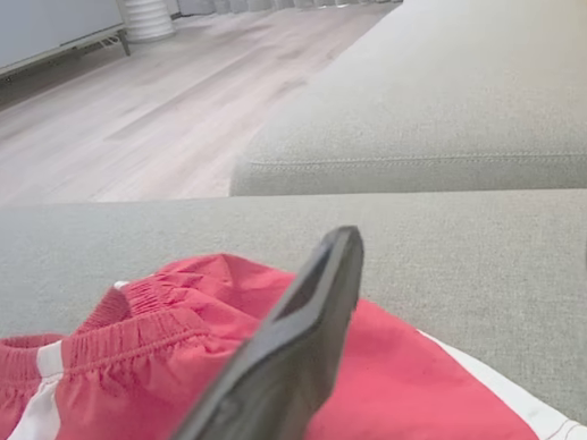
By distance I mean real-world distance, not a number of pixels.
Determine the distance from pixel (50,85) to pixel (0,85). Answer: about 36.8 centimetres
Compute the depth of pixel (470,141) in camera coordinates. Answer: about 64.7 centimetres
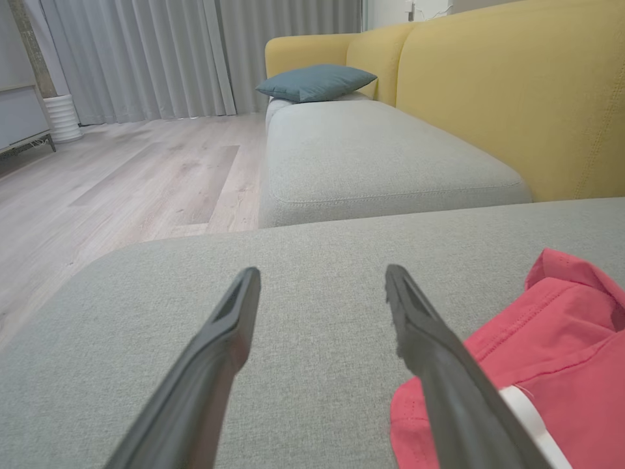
Determine the distance from pixel (96,42) to pixel (236,219). Answer: about 319.0 centimetres
Compute the depth of pixel (96,42) in camera coordinates. Answer: about 316.7 centimetres
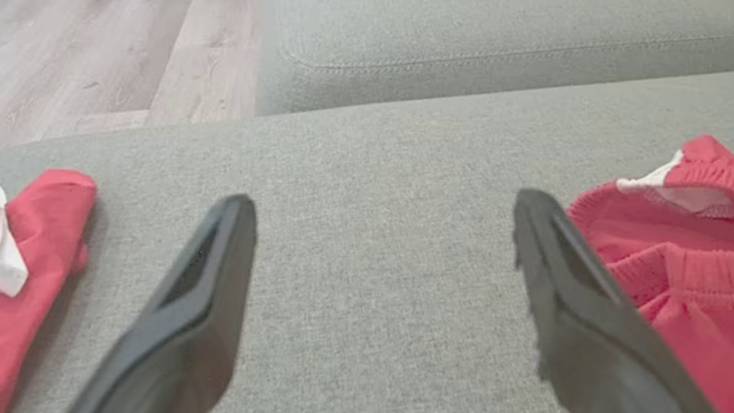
Determine the distance from pixel (434,330) to pixel (97,54). Answer: about 150.9 centimetres
Compute the depth of pixel (275,46) in camera coordinates. Answer: about 70.2 centimetres
